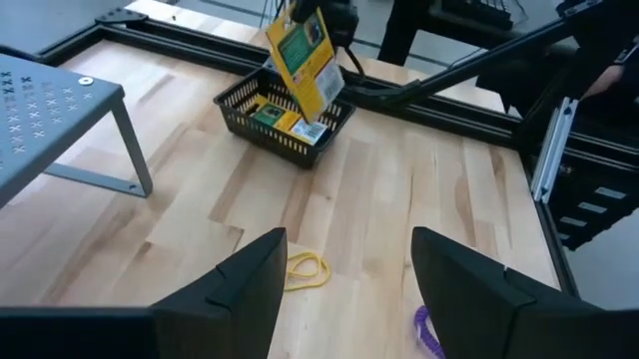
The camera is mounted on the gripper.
**Question:** Does sliding the black basket at column 263, row 83 across to the perforated stand at column 56, row 103 bring it closer to the camera or take it farther from the camera? Format: JSON
**Answer:** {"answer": "closer"}

**Question:** Getting the perforated stand at column 56, row 103 to the black basket at column 263, row 83 means moving it which way on screen, right or left? Format: JSON
**Answer:** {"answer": "right"}

